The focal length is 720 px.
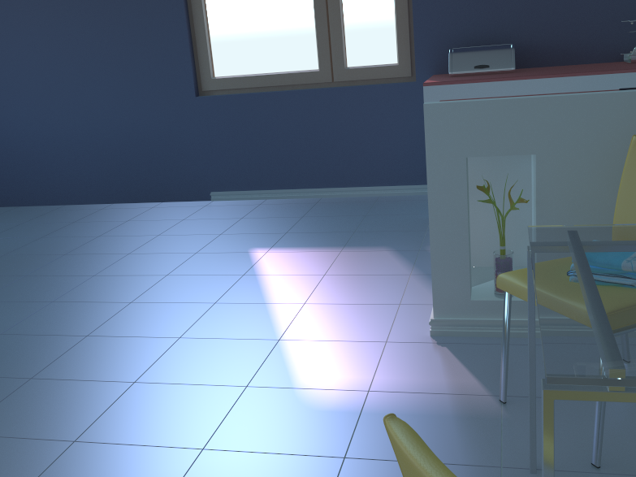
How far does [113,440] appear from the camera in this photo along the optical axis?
202 centimetres

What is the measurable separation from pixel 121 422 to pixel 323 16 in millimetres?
3124

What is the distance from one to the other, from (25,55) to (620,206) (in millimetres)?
4342

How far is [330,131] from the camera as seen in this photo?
15.3 ft

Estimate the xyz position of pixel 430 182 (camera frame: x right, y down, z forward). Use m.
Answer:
(0.37, -0.18, 2.37)

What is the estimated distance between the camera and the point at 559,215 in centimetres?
230

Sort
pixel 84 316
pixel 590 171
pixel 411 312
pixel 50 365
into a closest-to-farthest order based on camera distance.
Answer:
pixel 590 171 < pixel 50 365 < pixel 411 312 < pixel 84 316

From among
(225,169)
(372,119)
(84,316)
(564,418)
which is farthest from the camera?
(225,169)

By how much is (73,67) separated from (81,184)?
0.82 meters

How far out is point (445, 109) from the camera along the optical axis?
2.29 m

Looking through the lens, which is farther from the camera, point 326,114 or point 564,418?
point 326,114

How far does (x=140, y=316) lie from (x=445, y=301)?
4.12 feet

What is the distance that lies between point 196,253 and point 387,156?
1.50 meters

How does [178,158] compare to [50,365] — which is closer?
[50,365]

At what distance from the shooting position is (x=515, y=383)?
2128 millimetres

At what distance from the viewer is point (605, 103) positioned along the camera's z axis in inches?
85.5

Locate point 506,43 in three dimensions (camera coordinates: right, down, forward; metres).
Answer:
(1.12, -1.16, 4.25)

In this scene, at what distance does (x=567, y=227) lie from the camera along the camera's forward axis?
5.13 feet

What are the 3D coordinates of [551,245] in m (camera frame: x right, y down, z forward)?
(0.47, 0.01, 1.46)

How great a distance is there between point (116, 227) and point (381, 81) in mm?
1896

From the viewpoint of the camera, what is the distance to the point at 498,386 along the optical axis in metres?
2.12

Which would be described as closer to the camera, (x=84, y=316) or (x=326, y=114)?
(x=84, y=316)

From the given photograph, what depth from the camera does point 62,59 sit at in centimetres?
497
